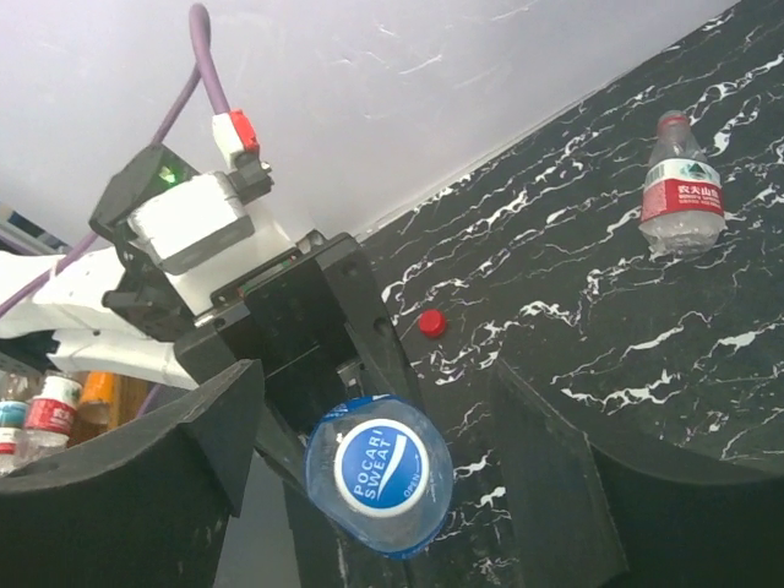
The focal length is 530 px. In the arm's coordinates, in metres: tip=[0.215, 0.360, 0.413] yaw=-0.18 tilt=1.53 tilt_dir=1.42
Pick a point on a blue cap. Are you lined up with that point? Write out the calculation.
Blue cap: pixel (382, 456)
Going straight down, the gripper lands at: (611, 581)
Error right in the image ≈ -0.011 m
Error up in the image ≈ -0.015 m (as if seen from straight overhead; perspective puts the point's pixel above the landing spot)
Image right, in the arm's axes = (cos(yaw), sin(yaw)) = (cos(-0.18), sin(-0.18)) = (0.984, -0.179)
Image up, in the arm's axes = (-sin(yaw), cos(yaw)) = (0.179, 0.984)
Move = error right · image right + error up · image up = -0.011 · (0.984, -0.179) + (-0.015) · (0.179, 0.984) = (-0.014, -0.013) m
Target = tip + move = (0.215, 0.360) + (-0.014, -0.013) = (0.201, 0.347) m
Distance to move = √((-0.014)² + (-0.013)²) = 0.019 m
Lined up (within 0.02 m)? 0.019 < 0.02, so yes
